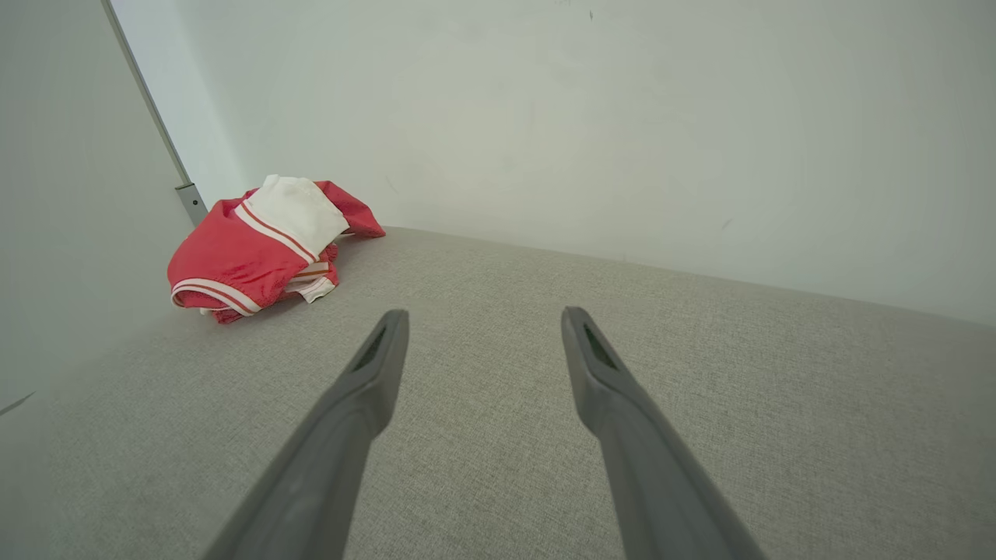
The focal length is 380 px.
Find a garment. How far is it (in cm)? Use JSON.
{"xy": [264, 241], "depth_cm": 37.9}
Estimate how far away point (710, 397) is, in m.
0.234
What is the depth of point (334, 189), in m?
0.501
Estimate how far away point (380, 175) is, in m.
0.755
